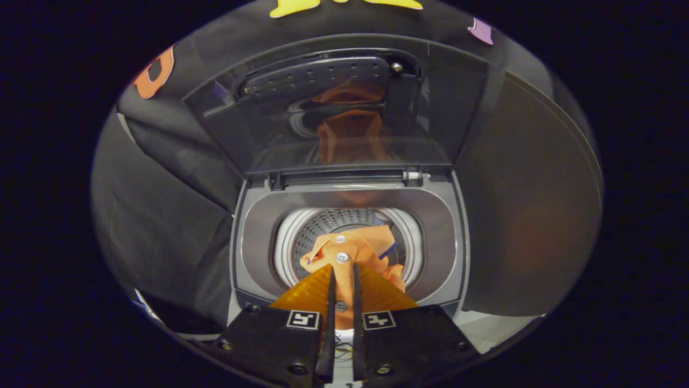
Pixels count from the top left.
### Pick the nearer of the spot at pixel <360, 119> and the washing machine seen at <247, 242>.
The spot at pixel <360, 119>

### What depth does the camera see the lid seen at <344, 108> at?
~0.152 m

### Tell me how far into the scene the spot at pixel <239, 159> sits, measured from the camera.
~0.208 m

### Estimate the distance between the camera and the spot at pixel <273, 187>.
~0.258 m

### Depth of the spot at pixel <294, 203> minus depth of the spot at pixel <413, 78>?
~0.160 m

### Estimate the distance between the camera and the spot at pixel <282, 241>.
~0.282 m

